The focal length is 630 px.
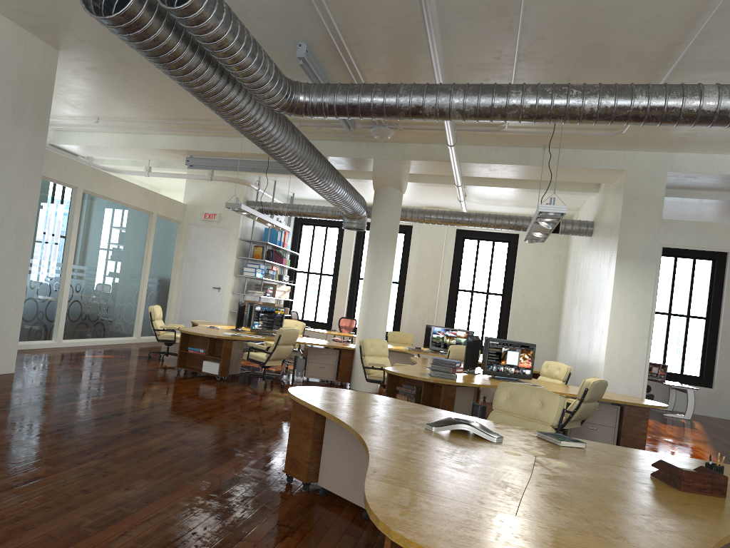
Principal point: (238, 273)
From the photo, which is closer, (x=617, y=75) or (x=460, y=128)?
(x=617, y=75)

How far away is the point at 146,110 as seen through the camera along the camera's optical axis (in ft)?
36.6

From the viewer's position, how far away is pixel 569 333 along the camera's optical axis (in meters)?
14.0

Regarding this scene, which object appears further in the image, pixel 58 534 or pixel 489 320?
pixel 489 320

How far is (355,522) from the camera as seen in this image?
4.42 metres

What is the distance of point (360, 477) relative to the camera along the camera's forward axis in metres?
4.60

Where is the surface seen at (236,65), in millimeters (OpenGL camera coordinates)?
(-20, 1756, -5323)

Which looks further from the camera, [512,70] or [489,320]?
[489,320]

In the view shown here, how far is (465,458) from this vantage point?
3524mm

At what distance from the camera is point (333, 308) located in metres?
18.5

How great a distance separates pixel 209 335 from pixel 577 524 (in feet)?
25.4

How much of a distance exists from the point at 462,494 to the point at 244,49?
3.83m

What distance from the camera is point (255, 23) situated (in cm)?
697

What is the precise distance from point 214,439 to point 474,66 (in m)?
5.14

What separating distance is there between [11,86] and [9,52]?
0.41 meters

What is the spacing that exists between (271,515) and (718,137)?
8464 mm

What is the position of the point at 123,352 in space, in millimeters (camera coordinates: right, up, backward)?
(-2253, -1543, -12382)

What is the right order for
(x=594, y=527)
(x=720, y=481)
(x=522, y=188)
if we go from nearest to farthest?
(x=594, y=527) → (x=720, y=481) → (x=522, y=188)

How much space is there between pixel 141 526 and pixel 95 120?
31.9ft

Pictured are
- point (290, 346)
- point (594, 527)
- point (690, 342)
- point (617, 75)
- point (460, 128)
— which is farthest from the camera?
point (690, 342)

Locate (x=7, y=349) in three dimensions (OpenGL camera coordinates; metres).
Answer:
(-3.07, -1.01, -8.41)

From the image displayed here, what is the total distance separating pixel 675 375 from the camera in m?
15.4

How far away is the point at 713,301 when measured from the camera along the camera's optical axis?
49.8ft
